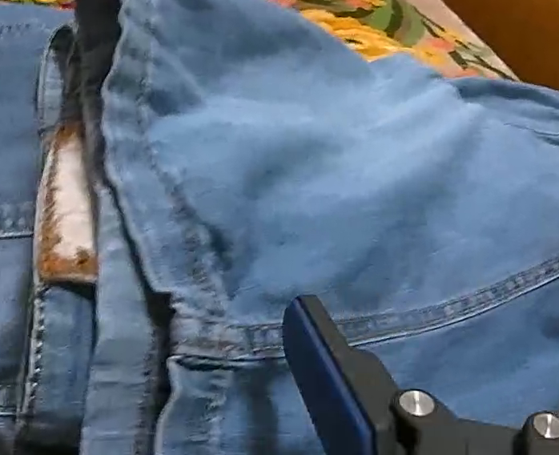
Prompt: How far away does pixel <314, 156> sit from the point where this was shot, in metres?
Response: The depth is 0.177 m.

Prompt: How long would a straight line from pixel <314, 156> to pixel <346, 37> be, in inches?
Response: approx 35.3 in

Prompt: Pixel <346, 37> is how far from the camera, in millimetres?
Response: Approximately 983 mm.

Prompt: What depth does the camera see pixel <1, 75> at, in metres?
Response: Approximately 0.209 m.

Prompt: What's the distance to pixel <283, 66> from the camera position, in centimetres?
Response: Somewhere near 19.8 cm.

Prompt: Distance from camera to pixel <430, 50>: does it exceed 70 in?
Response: No.

